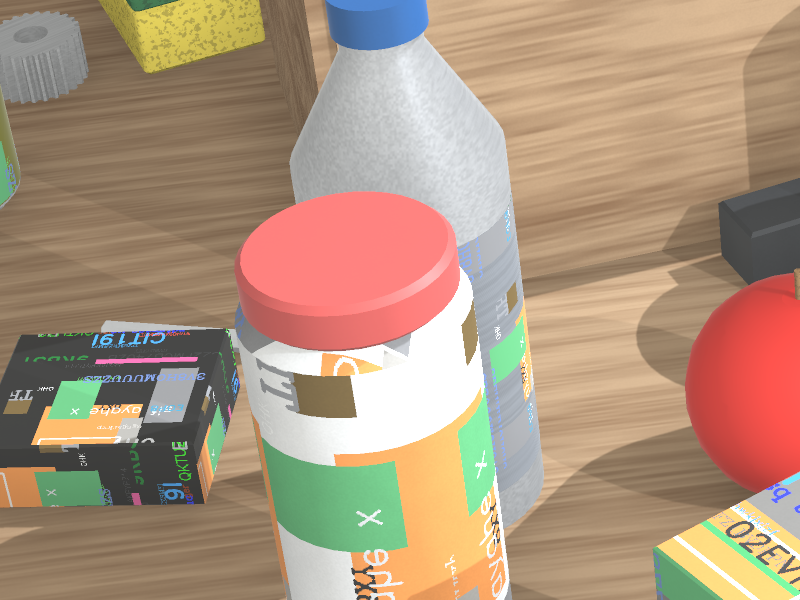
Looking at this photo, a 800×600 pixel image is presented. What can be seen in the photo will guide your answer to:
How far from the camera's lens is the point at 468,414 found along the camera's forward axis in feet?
2.490

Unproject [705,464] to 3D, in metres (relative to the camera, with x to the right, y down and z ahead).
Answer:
(0.101, 0.055, 0.888)

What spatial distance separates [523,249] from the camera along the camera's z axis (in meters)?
0.987

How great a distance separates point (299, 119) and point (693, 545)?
0.403 m

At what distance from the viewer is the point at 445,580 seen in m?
0.777

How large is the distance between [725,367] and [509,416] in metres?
0.071

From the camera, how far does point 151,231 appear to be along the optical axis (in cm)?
105.5

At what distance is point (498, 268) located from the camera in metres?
0.826

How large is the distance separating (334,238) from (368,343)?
39mm

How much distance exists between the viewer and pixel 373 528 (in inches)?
29.93

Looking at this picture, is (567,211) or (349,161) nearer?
(349,161)

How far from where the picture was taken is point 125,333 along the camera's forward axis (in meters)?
0.948

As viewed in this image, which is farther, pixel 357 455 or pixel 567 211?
pixel 567 211

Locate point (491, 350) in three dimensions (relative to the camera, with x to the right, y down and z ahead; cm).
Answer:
(2.9, 1.6, 83.6)

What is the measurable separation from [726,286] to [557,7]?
12.2cm

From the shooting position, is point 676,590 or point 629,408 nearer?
point 676,590

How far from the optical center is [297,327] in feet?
2.391
